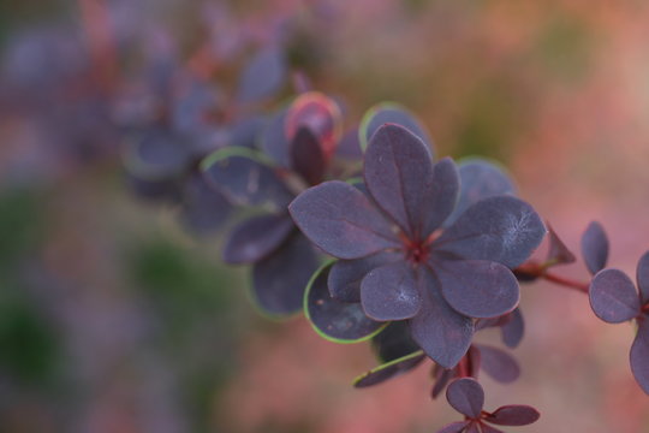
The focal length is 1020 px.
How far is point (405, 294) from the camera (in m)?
0.18
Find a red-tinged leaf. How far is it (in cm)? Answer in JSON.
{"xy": [400, 178], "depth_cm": 18.4}
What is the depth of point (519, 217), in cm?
18.0
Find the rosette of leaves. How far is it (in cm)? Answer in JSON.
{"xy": [420, 244], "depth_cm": 19.0}
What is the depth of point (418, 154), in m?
0.18
